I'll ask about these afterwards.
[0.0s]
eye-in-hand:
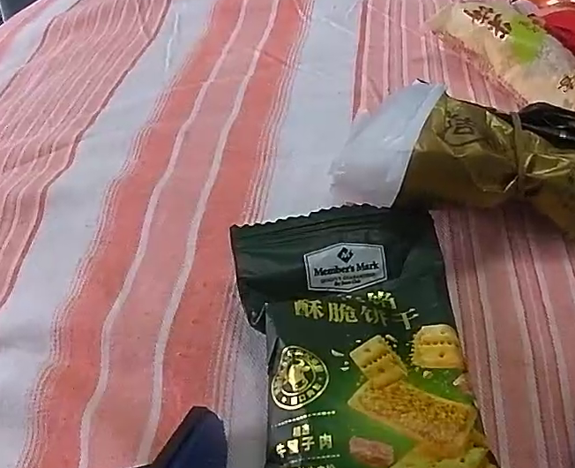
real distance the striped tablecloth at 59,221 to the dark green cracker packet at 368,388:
12.7 cm
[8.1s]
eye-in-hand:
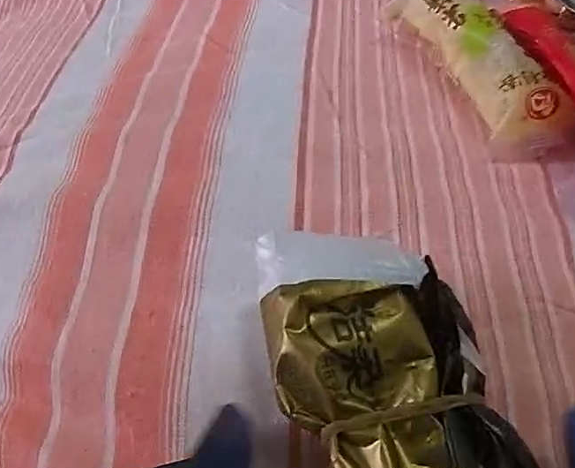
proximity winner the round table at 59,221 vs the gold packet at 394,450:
The gold packet
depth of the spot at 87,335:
14.1 cm
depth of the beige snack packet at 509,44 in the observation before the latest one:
18.6 cm
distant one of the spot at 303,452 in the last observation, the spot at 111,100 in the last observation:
The spot at 111,100 in the last observation
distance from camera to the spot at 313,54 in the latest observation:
21.4 cm
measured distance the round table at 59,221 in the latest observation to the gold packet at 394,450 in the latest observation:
12.8 cm
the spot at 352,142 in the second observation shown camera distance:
18.0 cm
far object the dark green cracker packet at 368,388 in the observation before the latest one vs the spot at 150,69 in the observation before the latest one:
The spot at 150,69 in the observation before the latest one
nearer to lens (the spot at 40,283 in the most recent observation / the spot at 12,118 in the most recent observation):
The spot at 40,283 in the most recent observation
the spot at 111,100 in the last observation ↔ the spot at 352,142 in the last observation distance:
9.8 cm
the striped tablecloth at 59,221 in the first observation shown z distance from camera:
17.9 cm
